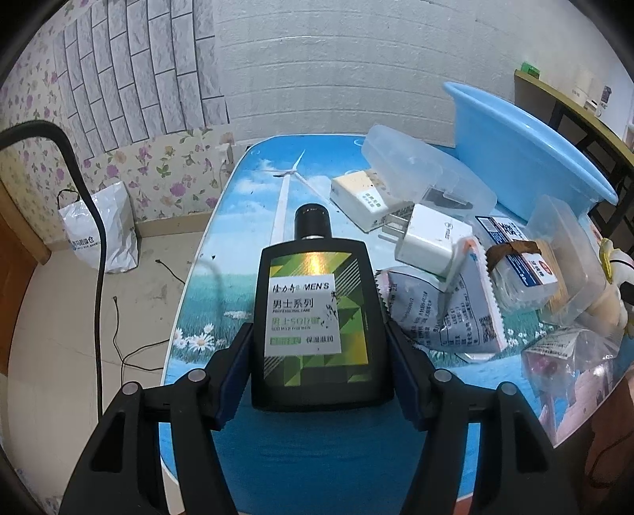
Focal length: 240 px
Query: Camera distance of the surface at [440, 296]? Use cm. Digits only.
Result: 11.9
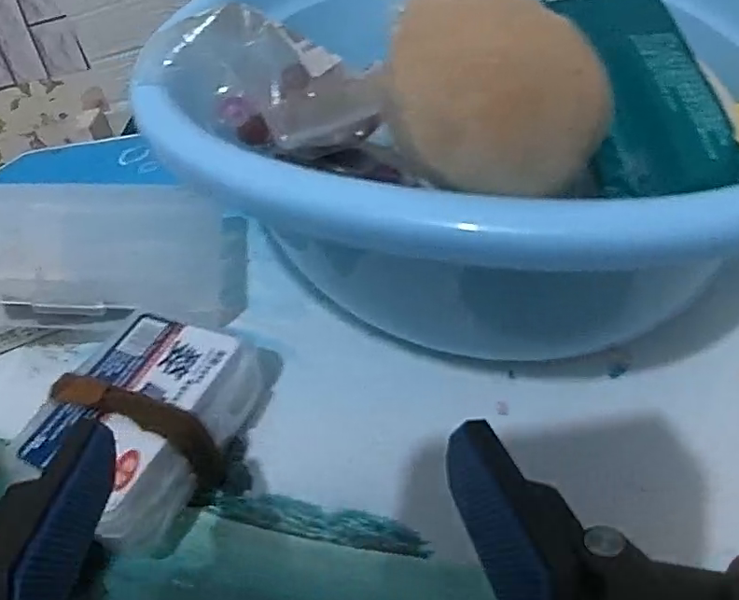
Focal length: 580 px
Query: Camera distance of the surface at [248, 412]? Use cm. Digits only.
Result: 18.4
